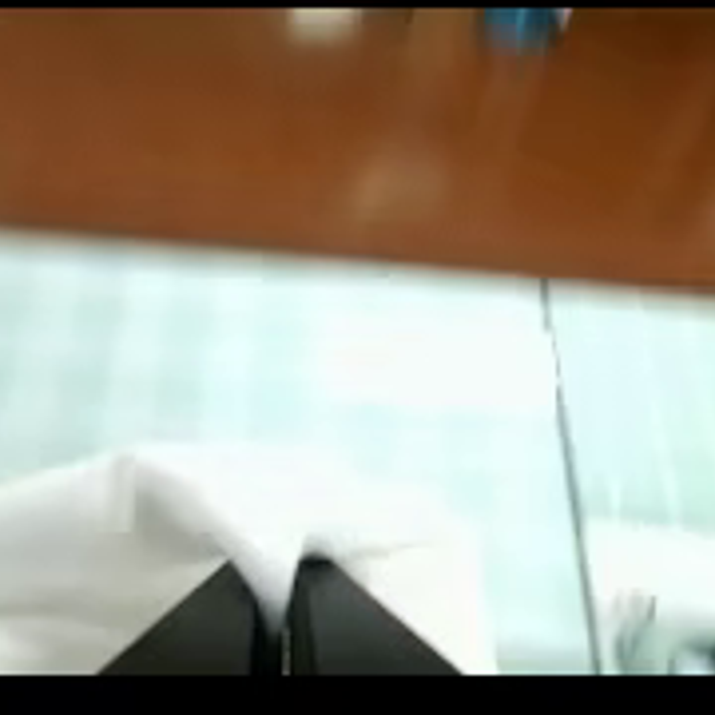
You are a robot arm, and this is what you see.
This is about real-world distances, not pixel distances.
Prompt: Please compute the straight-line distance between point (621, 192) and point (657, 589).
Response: Around 17.1 inches

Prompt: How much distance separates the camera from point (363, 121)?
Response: Around 38.4 inches

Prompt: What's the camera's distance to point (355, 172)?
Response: Around 36.6 inches

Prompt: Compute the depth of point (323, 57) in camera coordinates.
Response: Around 40.3 inches

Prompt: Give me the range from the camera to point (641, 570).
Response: Around 28.8 inches

